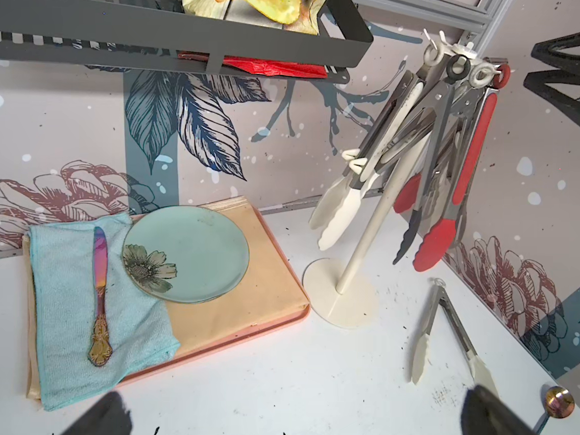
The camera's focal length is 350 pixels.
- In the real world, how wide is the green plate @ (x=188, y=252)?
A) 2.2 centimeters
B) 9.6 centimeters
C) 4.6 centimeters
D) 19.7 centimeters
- D) 19.7 centimeters
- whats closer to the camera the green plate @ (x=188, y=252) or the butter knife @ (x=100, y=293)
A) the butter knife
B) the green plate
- A) the butter knife
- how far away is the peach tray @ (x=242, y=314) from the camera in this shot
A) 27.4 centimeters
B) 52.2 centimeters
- B) 52.2 centimeters
